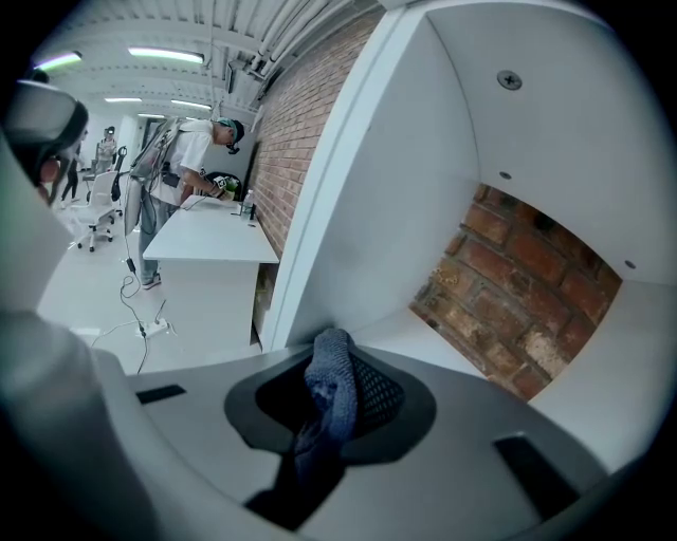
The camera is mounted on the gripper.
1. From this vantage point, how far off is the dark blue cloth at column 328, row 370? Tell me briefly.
Somewhere near 7.4 cm.
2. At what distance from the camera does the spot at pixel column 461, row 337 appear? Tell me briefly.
That's 25.0 cm.
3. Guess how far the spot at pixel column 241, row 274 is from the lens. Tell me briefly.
It's roughly 68.6 cm from the lens.
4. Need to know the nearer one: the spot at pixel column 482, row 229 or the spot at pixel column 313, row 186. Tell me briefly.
The spot at pixel column 313, row 186, I think.
